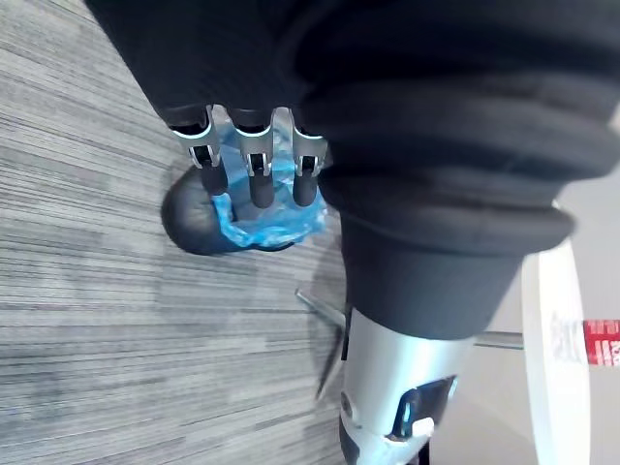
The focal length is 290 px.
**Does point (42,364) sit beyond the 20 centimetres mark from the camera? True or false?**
true

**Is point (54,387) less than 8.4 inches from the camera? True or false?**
false

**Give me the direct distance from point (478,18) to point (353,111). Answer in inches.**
approx 1.0 inches

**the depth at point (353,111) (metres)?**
Point (353,111) sits about 0.061 metres away.

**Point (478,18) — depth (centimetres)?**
Roughly 4.7 centimetres from the viewpoint.

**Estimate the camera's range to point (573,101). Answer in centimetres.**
The depth is 5.0 centimetres.

